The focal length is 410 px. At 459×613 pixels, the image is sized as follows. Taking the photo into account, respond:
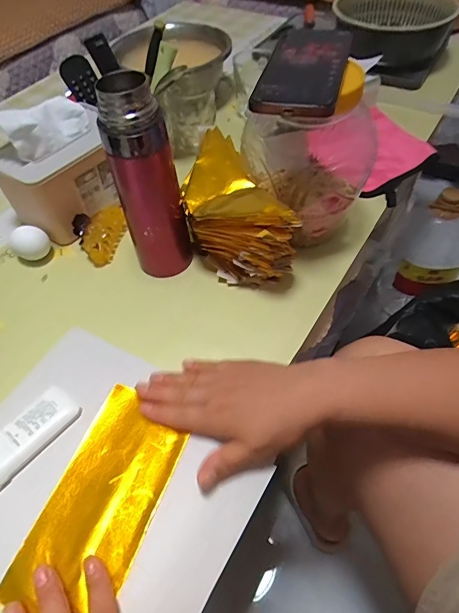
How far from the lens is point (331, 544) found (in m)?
0.72

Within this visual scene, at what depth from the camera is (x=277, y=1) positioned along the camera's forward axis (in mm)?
1266

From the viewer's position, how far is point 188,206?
46.2 centimetres

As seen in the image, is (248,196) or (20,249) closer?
(248,196)

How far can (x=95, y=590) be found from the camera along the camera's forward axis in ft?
0.97

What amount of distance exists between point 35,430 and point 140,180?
258 mm

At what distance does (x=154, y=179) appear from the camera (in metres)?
0.42

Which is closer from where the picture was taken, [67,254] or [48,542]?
[48,542]

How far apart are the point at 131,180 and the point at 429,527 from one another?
435 millimetres

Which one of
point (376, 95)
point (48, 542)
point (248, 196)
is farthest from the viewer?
point (376, 95)

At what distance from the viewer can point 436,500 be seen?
14.68 inches

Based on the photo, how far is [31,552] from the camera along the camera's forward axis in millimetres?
326

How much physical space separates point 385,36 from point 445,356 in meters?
0.70

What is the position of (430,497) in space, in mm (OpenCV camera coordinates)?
(184, 175, 375)

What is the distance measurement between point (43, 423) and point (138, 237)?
217mm

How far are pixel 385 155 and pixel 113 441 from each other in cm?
51.5

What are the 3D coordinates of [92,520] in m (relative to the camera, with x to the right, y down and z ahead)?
(-0.113, 0.177, 0.338)

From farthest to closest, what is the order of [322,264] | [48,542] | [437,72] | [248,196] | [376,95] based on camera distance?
[437,72] → [376,95] → [322,264] → [248,196] → [48,542]

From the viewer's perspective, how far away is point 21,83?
1.21 metres

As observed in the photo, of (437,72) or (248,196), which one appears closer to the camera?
(248,196)

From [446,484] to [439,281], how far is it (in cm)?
63.3

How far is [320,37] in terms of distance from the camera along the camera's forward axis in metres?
0.44

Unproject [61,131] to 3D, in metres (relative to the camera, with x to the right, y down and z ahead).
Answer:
(-0.218, -0.227, 0.531)
